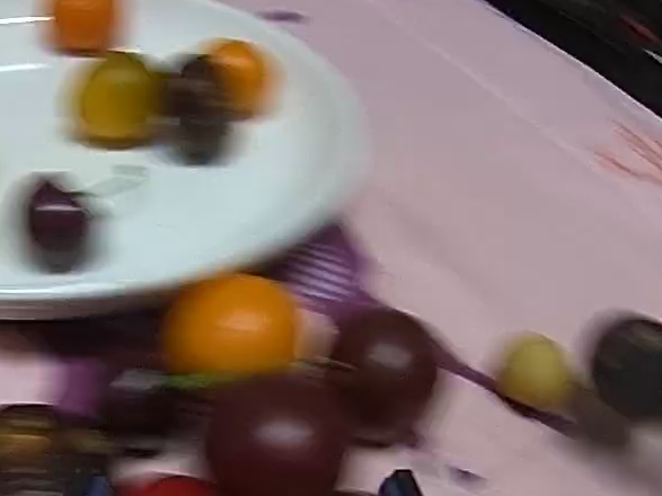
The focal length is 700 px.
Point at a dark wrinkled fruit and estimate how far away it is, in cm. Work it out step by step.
Position in the image: (386, 356)
Edge pixels: (330, 355), (432, 396)
Size in pixels = √((432 - 330)² + (396 - 355)²) = 110 px
Real size ≈ 3.1 cm
Depth = focal length · real size / size in pixels = 700 · 3.1 / 110 = 19.7 cm
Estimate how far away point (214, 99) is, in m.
0.26
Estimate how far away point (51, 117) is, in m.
0.29
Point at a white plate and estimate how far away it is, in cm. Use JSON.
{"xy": [285, 174], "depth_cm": 28.2}
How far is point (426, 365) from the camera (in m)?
0.19
